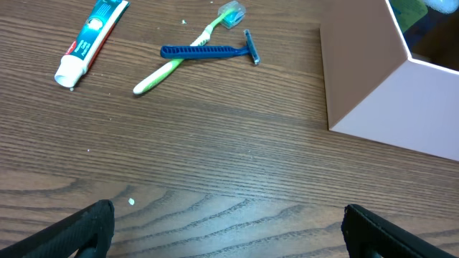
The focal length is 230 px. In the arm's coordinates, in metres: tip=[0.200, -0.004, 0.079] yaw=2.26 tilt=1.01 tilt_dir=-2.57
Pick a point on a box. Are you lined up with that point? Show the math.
Box: at (392, 92)
Spot straight below the gripper: (204, 237)
Gap right in the picture ≈ 0.136 m
Gap up in the picture ≈ 0.103 m
Picture right, in the arm's axes = (cos(yaw), sin(yaw)) = (cos(2.26), sin(2.26)) = (-0.636, 0.772)
Picture up, in the arm's axes = (-sin(yaw), cos(yaw)) = (-0.772, -0.636)
Move = gap right * picture right + gap up * picture up = 0.136 * (-0.636, 0.772) + 0.103 * (-0.772, -0.636) = (-0.166, 0.039) m
Goal = tip + move = (0.200, -0.004) + (-0.166, 0.039) = (0.034, 0.035) m
Distance to move = sqrt((-0.166)^2 + 0.039^2) = 0.171 m
Lined up (within 0.02 m)? 0.171 >= 0.02, so no
